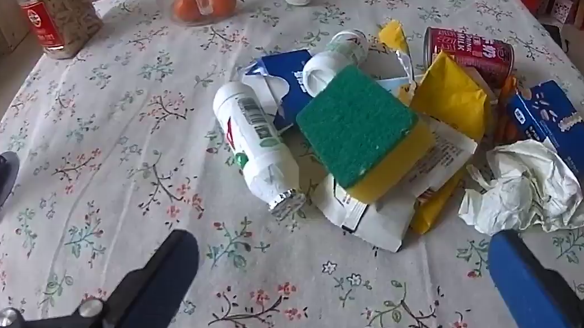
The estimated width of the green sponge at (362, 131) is 58 mm.
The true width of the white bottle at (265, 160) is 36 mm.
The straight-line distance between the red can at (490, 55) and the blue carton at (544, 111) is 73 mm.
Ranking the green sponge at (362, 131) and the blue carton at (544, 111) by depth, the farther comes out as the blue carton.
